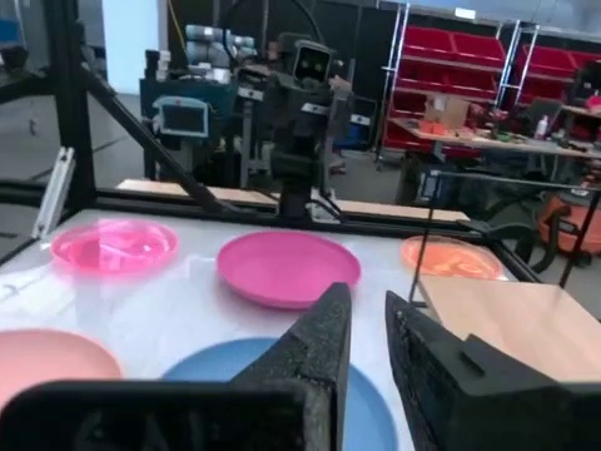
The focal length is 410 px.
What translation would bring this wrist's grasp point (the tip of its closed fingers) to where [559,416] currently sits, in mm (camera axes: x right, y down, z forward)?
(7, -2, -73)

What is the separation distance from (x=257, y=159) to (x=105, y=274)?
245.5 centimetres

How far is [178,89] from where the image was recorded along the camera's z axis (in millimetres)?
2556

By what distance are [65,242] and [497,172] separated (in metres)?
3.13

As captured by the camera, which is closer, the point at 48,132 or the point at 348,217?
the point at 348,217

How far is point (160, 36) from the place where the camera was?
133.90 inches

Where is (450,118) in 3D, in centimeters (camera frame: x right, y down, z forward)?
(111.4, -79.6, 295.3)

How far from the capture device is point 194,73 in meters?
2.63

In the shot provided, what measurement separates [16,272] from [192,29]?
94.38 inches

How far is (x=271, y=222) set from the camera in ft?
2.27

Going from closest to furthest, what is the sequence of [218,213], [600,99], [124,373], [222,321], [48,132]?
[124,373] → [222,321] → [218,213] → [600,99] → [48,132]

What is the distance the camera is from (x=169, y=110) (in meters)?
2.52

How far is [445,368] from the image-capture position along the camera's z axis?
6.2cm

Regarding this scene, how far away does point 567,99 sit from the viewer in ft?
10.66

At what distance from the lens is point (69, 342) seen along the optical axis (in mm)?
357

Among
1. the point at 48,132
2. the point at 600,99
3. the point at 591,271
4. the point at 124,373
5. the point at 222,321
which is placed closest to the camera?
the point at 124,373

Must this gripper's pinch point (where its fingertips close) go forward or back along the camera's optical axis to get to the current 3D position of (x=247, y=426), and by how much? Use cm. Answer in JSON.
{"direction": "back", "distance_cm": 7.2}

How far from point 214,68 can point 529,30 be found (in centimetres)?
299.1

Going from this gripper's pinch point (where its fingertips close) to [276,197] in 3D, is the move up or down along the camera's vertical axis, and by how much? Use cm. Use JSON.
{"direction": "up", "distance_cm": 7.3}

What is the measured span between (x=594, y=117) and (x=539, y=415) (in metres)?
3.84

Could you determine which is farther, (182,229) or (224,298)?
(182,229)

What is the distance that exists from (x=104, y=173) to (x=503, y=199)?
3.05 m

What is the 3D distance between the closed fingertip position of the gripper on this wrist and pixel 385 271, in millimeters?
494

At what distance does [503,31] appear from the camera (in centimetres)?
362.7

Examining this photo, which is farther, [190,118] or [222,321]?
[190,118]

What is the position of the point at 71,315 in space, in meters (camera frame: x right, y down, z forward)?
(-0.238, 0.093, 0.432)

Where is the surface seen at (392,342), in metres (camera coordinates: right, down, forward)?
(0.022, 0.028, 0.094)
